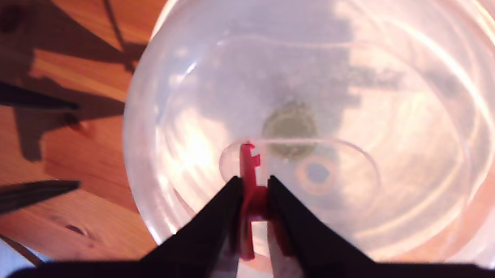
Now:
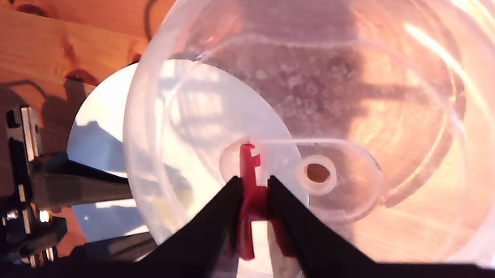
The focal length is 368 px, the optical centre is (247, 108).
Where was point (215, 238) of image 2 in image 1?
on the gripper
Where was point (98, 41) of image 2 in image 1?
out of view
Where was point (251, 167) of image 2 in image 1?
moved
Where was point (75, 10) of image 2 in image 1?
out of view
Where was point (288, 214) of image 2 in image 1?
on the gripper
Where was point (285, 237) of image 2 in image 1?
on the gripper
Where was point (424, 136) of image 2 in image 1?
out of view
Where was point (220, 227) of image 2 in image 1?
on the gripper
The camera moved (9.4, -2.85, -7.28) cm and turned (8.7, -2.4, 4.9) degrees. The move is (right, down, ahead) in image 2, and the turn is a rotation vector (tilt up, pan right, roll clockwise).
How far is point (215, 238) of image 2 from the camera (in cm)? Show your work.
Match in image 1: it moves with the camera, so can't triangulate
Estimated depth ~ 8.7 cm
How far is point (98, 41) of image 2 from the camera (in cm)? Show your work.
Match in image 1: out of view, so can't triangulate
Estimated depth ~ 29.9 cm
